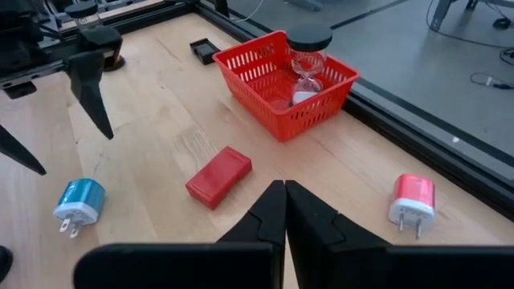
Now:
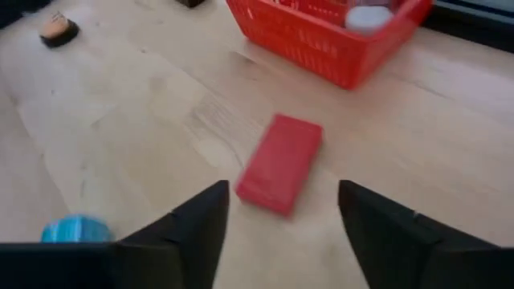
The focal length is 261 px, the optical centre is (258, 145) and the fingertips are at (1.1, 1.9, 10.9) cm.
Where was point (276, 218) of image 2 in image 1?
[206, 210]
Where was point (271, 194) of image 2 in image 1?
[205, 193]
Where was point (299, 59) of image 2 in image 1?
[256, 115]
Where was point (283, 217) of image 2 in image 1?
[210, 211]
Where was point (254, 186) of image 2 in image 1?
[198, 186]
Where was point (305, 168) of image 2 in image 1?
[232, 183]
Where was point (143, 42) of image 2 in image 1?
[165, 81]
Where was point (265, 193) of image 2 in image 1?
[202, 191]
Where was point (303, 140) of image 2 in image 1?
[236, 165]
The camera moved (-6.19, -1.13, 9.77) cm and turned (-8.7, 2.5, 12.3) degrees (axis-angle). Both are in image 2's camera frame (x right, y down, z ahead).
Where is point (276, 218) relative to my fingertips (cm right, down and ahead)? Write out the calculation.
Same point in image 1: (206, 210)
Lens distortion: small
Without the rotation = (206, 210) rotated by (8.7, -2.5, -12.3) degrees = (206, 180)
Disparity in x = 206 - 276 = -70 px
Pixels from centre = 206 - 258 = -52 px
Depth = (focal length × move right - pixels from centre × move ahead) / disparity = (261 × (-6.19) - (-52) × 9.77) / (-70) = (-1615.59 - (-508.04)) / (-70) = -1107.55 / (-70) = 15.8 cm
Right of the camera = (x - centre x) × depth / focal length = (276 - 258) × 15.8 / 261 = 1.1 cm
Down from the camera = (y - centre y) × depth / focal length = (218 - 145) × 15.8 / 261 = 4.4 cm
Offset = (right, down, depth) - fingertips = (1.1, 4.4, 15.8) - (1.1, 1.9, 10.9) = (0.0, 2.5, 4.9) cm
Between the fingers? no
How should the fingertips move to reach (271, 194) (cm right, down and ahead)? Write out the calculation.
Same point in image 1: (205, 193)
Lens distortion: small
Without the rotation = (205, 193) rotated by (8.7, -2.5, -12.3) degrees = (201, 165)
Disparity in x = 201 - 271 = -70 px
Pixels from centre = 201 - 258 = -57 px
Depth = (focal length × move right - pixels from centre × move ahead) / disparity = (261 × (-6.19) - (-57) × 9.77) / (-70) = (-1615.59 - (-556.89)) / (-70) = -1058.7 / (-70) = 15.1 cm
Right of the camera = (x - centre x) × depth / focal length = (271 - 258) × 15.1 / 261 = 0.8 cm
Down from the camera = (y - centre y) × depth / focal length = (194 - 145) × 15.1 / 261 = 2.8 cm
Offset = (right, down, depth) - fingertips = (0.8, 2.8, 15.1) - (1.1, 1.9, 10.9) = (-0.3, 0.9, 4.2) cm
Between the fingers? no
